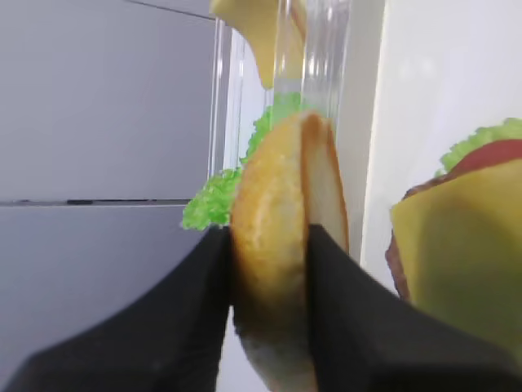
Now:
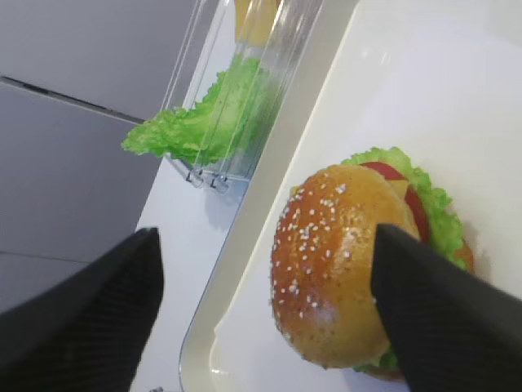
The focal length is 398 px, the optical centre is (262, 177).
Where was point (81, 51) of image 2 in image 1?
[111, 153]
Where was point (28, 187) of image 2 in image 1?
[96, 300]
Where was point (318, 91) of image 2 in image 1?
[373, 98]
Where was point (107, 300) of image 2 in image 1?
on the gripper
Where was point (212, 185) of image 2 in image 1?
hidden
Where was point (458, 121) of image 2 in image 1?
out of view
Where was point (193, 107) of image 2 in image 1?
[239, 164]
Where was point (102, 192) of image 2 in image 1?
hidden
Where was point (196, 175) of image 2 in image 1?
hidden
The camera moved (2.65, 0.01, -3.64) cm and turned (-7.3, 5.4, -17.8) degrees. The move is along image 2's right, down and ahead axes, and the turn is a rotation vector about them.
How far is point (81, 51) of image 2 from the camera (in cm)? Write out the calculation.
Same point in image 1: (111, 153)
Lens distortion: small
With the camera's turn undone = (111, 153) rotated by (7.3, -5.4, 17.8) degrees = (87, 46)
Shift in x = 87 - 81 = 6 px, too small to triangulate
Estimated depth ≈ 77.5 cm
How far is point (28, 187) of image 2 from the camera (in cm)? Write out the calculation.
Same point in image 1: (96, 300)
Lens distortion: small
With the camera's turn undone = (96, 300) rotated by (7.3, -5.4, 17.8) degrees = (32, 188)
Shift in x = 32 - 28 = 4 px, too small to triangulate
Estimated depth ≈ 83.8 cm
